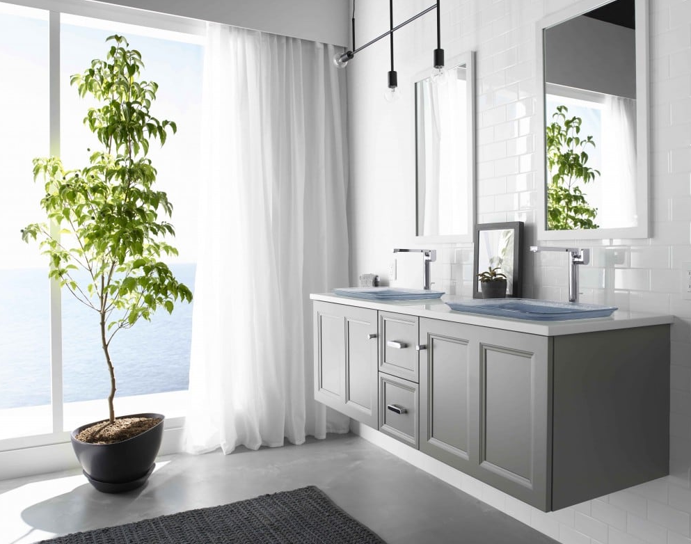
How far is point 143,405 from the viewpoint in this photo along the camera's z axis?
614 centimetres

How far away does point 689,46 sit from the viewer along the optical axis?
1.92m

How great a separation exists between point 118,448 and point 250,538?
0.90m

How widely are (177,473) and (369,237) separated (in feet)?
6.14

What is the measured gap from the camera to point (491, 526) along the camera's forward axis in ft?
8.45

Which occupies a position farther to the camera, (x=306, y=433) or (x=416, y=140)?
(x=306, y=433)

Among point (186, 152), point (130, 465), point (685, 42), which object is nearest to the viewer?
point (685, 42)

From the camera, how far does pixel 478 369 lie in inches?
80.2

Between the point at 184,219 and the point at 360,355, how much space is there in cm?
1085

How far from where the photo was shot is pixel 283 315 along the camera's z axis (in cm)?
382

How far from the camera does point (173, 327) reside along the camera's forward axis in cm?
1390

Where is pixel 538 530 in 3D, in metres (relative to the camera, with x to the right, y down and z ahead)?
(0.85, 1.14, 2.53)

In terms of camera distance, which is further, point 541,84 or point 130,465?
point 130,465

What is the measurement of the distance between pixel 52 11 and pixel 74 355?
10.3m

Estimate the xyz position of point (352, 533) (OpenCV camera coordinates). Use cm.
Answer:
(3, 114, 250)

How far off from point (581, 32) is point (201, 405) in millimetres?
2885

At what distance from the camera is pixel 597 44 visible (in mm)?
2212

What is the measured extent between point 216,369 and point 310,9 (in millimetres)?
2459

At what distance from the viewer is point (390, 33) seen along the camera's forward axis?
2.98 metres

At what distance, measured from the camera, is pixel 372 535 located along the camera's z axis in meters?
2.48

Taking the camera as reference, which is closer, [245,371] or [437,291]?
[437,291]

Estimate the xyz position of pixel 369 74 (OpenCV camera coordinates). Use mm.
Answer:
(161, -1307, 3794)

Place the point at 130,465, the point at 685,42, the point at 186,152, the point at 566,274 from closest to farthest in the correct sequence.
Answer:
the point at 685,42, the point at 566,274, the point at 130,465, the point at 186,152
